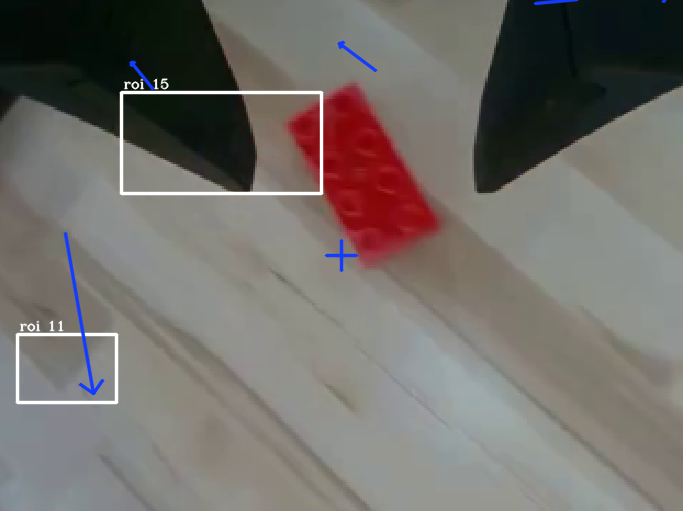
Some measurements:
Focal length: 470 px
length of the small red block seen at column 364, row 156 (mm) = 63
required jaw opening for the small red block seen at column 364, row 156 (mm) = 30
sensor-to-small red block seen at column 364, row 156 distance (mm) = 169
